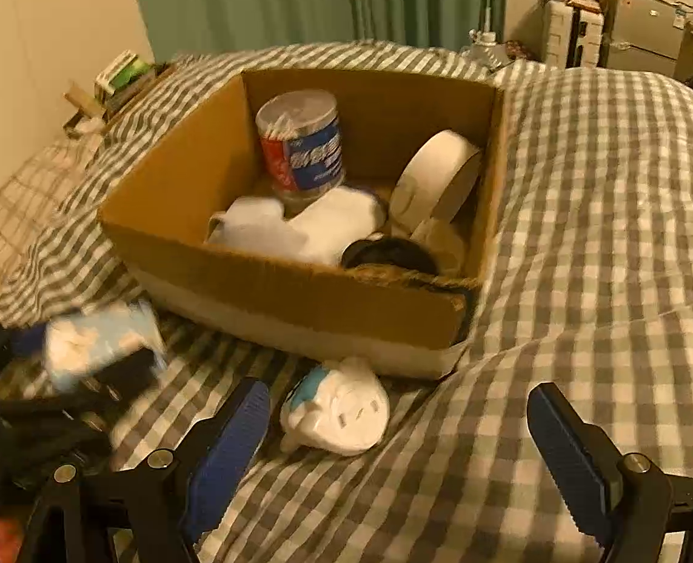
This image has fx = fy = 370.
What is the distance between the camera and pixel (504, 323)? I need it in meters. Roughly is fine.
0.20 meters
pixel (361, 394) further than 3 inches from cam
yep
